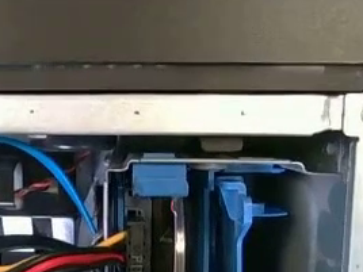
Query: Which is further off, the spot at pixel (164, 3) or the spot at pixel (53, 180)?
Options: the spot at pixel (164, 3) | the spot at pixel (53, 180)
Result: the spot at pixel (53, 180)
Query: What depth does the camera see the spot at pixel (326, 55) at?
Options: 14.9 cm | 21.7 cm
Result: 14.9 cm
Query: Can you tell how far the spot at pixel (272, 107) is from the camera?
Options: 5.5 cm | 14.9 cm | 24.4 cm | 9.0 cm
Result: 14.9 cm
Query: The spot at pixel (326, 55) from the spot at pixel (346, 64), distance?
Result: 0.6 cm
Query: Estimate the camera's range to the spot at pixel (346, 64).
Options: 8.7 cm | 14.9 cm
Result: 14.9 cm
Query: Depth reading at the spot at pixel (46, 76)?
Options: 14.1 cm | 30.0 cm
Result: 14.1 cm
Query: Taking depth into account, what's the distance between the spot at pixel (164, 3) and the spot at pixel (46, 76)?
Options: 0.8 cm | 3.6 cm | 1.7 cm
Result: 3.6 cm
